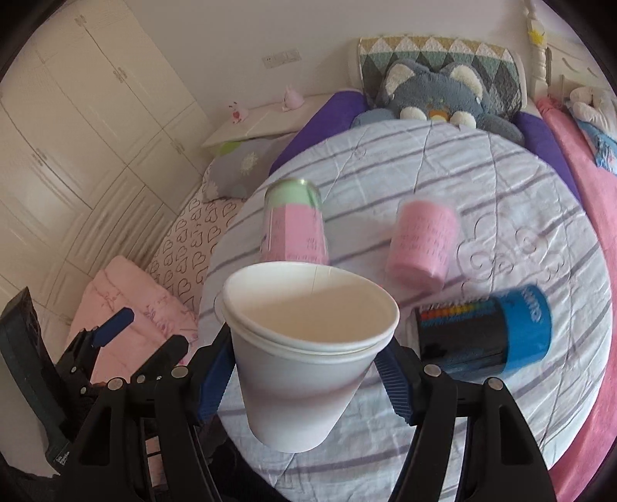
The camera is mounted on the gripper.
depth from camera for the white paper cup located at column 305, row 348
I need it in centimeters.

7.3 centimeters.

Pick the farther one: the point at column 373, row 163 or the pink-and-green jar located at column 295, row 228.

The point at column 373, row 163.

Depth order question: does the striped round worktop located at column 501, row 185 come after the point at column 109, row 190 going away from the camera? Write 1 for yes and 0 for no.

0

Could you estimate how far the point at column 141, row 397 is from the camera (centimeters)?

6.2 centimeters.

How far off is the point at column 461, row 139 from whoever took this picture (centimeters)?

27.1 centimeters.

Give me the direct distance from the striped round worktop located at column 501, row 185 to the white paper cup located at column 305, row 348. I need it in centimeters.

31.4 centimeters.

